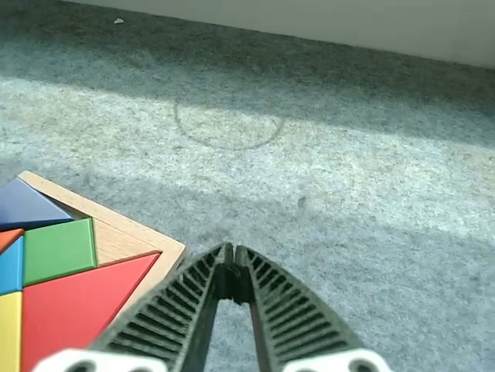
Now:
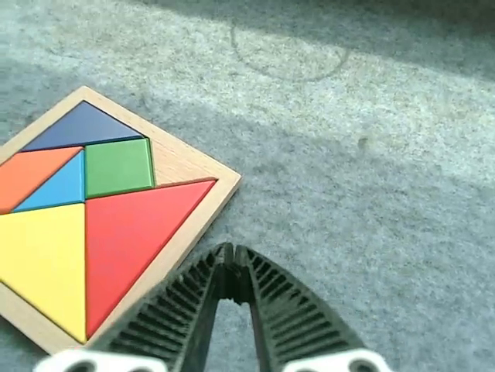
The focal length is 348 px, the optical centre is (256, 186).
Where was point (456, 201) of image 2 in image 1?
[392, 249]
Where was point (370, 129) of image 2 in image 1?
[308, 188]
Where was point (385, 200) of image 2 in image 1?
[327, 254]
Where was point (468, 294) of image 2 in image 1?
[412, 340]
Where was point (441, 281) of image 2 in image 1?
[385, 330]
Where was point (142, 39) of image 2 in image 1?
[88, 121]
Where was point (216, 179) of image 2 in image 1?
[161, 252]
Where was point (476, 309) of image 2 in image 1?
[422, 354]
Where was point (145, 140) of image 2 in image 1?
[88, 220]
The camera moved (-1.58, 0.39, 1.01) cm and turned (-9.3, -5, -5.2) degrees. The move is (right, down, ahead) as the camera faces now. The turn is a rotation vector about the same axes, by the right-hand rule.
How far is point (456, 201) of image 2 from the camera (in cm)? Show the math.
Same point in image 1: (392, 249)
Lens distortion: small
Without the rotation = (392, 249) rotated by (9.3, 5, 5.2) degrees = (421, 207)
Shift in x = 421 - 456 = -35 px
Pixels from centre = 421 - 256 = 165 px
Depth = (focal length * move right - pixels from centre * move ahead) / shift = (348 * (-1.58) - 165 * 1.01) / (-35) = (-549.84 - 166.65) / (-35) = -716.49 / (-35) = 20.5 cm
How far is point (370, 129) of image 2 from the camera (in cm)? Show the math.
Same point in image 1: (308, 188)
Lens distortion: small
Without the rotation = (308, 188) rotated by (9.3, 5, 5.2) degrees = (343, 137)
Shift in x = 343 - 370 = -27 px
Pixels from centre = 343 - 256 = 87 px
Depth = (focal length * move right - pixels from centre * move ahead) / shift = (348 * (-1.58) - 87 * 1.01) / (-27) = (-549.84 - 87.87) / (-27) = -637.71 / (-27) = 23.6 cm
